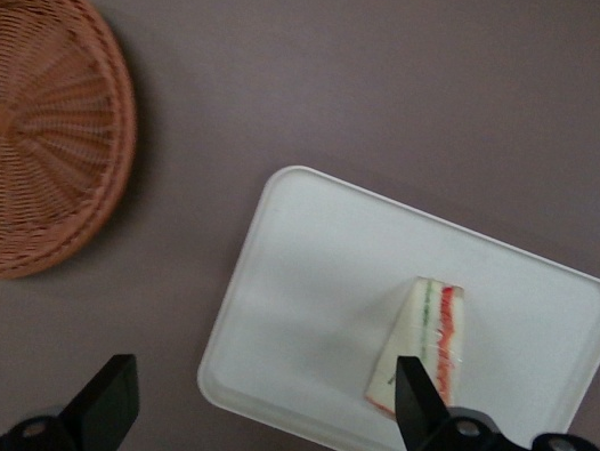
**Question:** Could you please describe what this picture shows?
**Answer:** A wedge-shaped sandwich rests on a white tray beside a round woven basket on a grey-brown surface, with black gripper fingers at the bottom edge.

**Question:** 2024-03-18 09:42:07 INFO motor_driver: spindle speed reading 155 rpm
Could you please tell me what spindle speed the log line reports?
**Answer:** The log line reports a spindle speed of 155 rpm.

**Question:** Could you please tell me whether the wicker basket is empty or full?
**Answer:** The part of the basket that can be seen is empty.

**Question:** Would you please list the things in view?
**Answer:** Sandwich, white tray, woven basket, black gripper fingers.

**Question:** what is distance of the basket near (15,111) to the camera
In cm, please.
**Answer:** Measured from the camera, the basket near (15,111) is 42.9 cm away.

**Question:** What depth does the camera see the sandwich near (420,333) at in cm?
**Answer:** The sandwich near (420,333) lies at roughly 43.0 cm from the camera.

